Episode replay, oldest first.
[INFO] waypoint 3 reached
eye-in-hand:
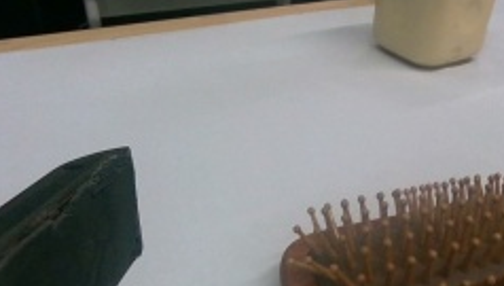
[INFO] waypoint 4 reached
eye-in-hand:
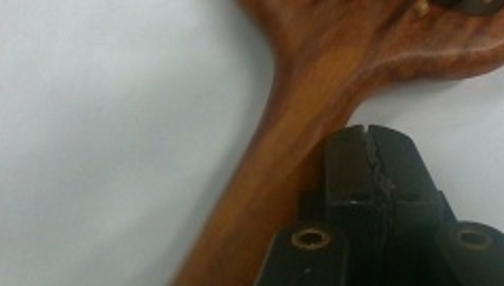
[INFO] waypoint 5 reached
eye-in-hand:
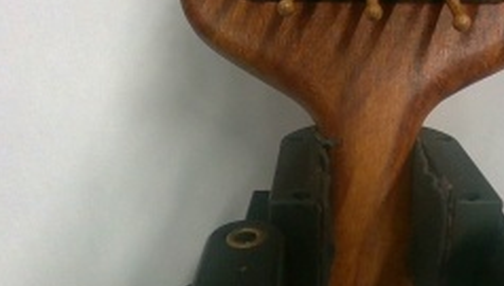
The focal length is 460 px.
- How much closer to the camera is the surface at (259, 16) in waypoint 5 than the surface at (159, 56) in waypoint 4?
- 3.7 centimetres
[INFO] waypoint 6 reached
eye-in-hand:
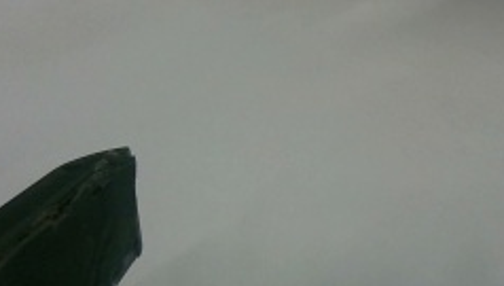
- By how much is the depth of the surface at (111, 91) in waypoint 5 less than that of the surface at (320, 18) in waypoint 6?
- 12.8 centimetres
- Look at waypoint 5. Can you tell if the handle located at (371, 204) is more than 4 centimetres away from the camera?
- yes
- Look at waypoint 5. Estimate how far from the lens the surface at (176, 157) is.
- 15.9 centimetres
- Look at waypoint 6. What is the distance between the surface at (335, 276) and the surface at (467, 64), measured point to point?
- 15.9 centimetres
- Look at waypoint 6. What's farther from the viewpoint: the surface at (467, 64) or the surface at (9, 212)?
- the surface at (467, 64)
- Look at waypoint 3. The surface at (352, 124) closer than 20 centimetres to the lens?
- no
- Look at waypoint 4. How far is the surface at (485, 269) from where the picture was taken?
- 6.0 centimetres
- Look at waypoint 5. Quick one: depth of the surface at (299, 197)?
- 7.3 centimetres
